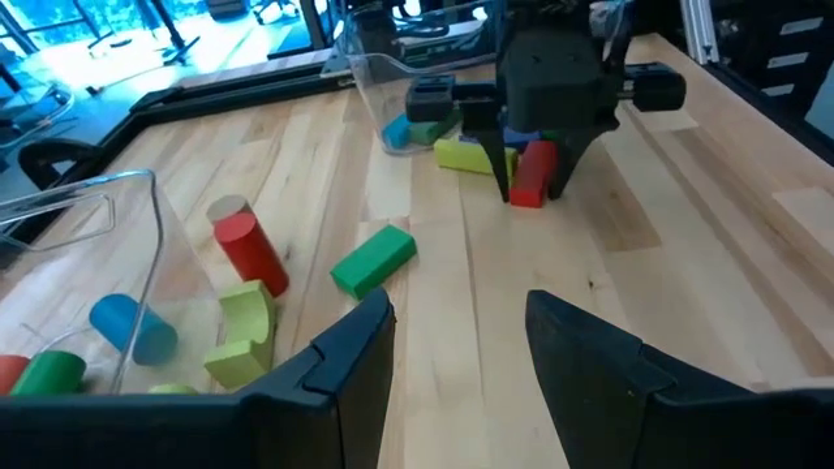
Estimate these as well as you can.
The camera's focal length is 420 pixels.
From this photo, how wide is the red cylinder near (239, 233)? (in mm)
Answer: 29mm
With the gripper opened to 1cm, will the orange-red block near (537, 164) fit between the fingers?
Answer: nope
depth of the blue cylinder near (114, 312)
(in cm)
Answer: 29cm
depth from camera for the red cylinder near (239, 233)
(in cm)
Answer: 28cm
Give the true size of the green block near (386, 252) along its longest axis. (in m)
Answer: 0.06m
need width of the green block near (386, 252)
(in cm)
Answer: 3cm
